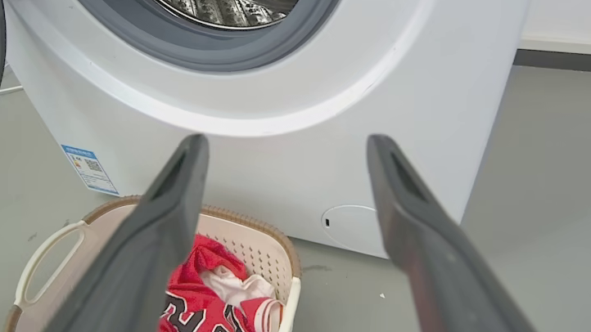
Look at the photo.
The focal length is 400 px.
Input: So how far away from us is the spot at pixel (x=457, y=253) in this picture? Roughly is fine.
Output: approximately 0.08 meters
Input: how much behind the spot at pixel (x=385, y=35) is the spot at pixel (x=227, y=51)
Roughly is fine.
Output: approximately 0.07 meters
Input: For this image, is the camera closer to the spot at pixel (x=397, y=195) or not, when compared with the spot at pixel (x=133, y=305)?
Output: nope
